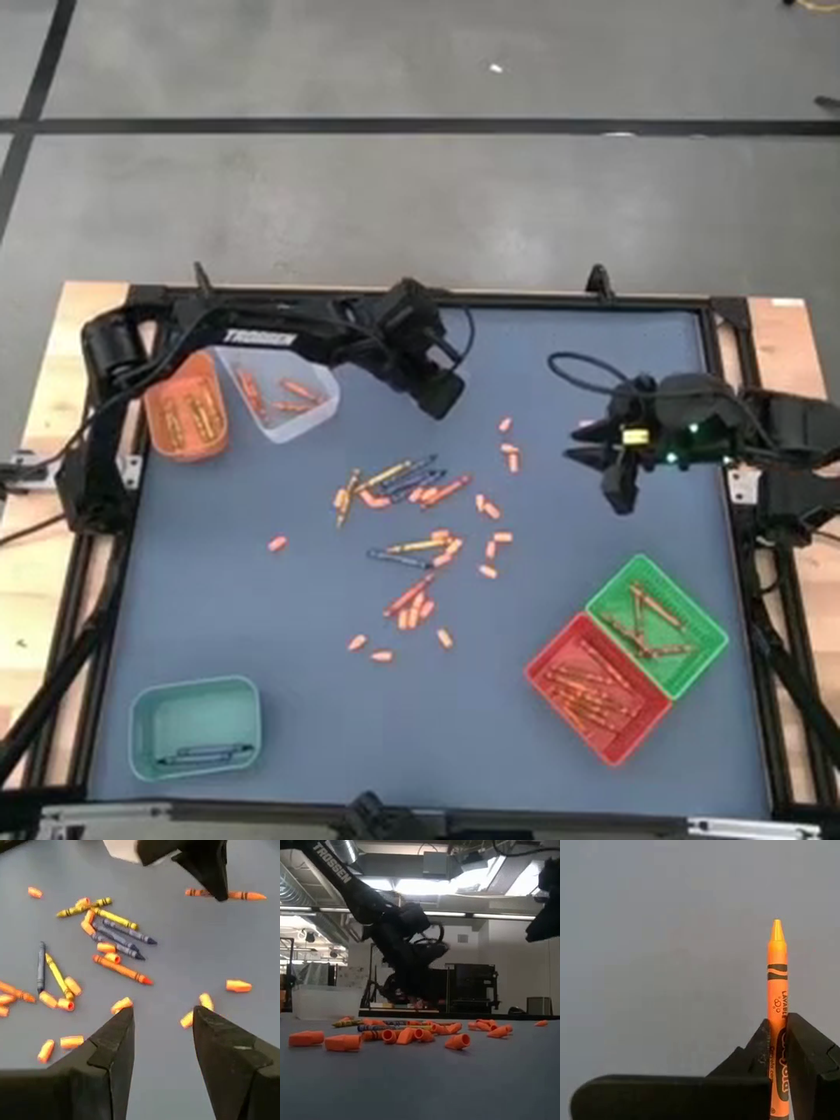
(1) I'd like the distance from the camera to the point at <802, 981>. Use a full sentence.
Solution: The distance from the camera to the point at <802, 981> is 149 millimeters.
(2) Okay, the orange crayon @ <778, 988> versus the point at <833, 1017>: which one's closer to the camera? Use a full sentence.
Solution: Checking the orange crayon @ <778, 988> against the point at <833, 1017>, the one with less depth is the orange crayon @ <778, 988>.
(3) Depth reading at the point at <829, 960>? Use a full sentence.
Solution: The point at <829, 960> lies at roughly 155 millimeters from the camera.
